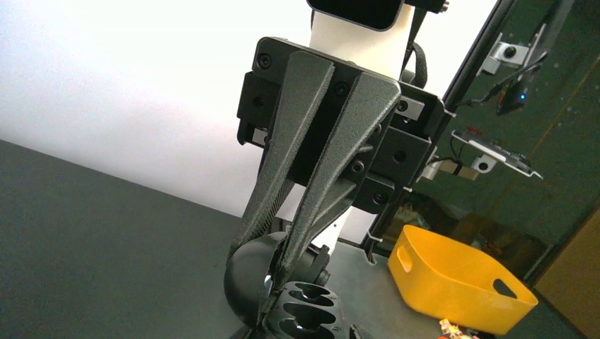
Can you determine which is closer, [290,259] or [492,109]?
[290,259]

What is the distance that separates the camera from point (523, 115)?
103.20 inches

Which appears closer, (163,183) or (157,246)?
(157,246)

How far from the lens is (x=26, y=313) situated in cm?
36.6

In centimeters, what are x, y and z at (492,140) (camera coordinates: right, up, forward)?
(168.5, 27.7, 271.6)

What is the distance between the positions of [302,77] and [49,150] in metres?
0.828

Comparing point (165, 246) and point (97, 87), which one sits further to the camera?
point (97, 87)

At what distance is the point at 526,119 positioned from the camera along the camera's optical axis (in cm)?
263.3

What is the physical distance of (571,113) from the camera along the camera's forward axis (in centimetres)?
262.1

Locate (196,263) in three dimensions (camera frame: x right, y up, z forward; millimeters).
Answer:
(-191, -165, 552)

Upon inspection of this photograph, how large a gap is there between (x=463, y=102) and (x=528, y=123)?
2.552 m

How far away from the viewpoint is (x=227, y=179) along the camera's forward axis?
76.1 centimetres

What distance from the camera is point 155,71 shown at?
663mm

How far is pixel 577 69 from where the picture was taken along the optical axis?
2.485 metres

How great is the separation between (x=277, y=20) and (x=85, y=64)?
0.419m

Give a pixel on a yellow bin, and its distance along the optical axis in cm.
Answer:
(460, 283), 63.2 cm

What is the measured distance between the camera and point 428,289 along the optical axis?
65.1cm

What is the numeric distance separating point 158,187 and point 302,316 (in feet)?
2.454
